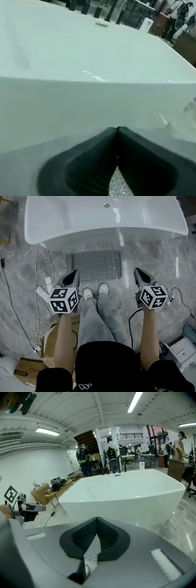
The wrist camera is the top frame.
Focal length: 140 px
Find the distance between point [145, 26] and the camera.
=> Its depth is about 1.123 metres.
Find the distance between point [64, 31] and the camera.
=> Its depth is about 0.615 metres.
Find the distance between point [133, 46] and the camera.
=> Its depth is about 0.794 metres.
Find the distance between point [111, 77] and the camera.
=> Its depth is about 0.492 metres.
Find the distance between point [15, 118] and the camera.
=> Its depth is about 0.474 metres.
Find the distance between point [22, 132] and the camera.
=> Its depth is about 0.553 metres.
